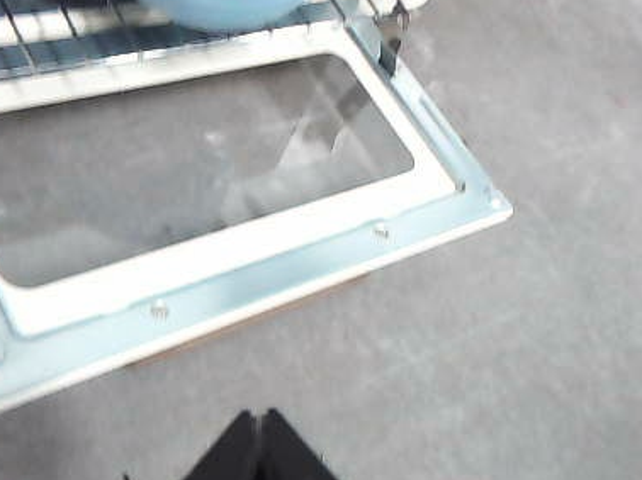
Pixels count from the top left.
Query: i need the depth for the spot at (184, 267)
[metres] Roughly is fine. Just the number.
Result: 0.33
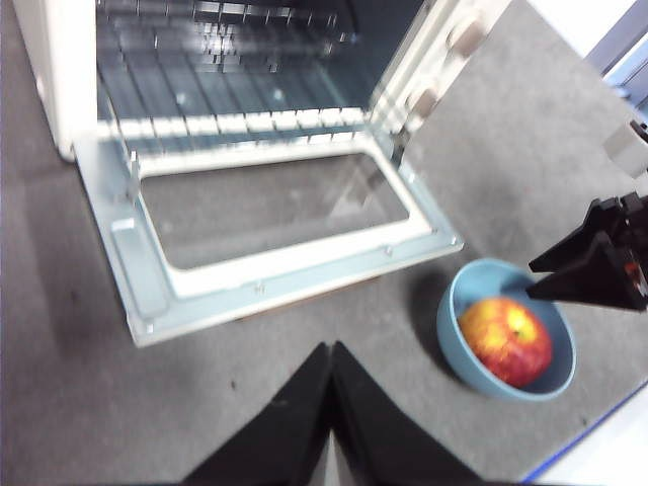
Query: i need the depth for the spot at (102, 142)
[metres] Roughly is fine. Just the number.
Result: 0.34
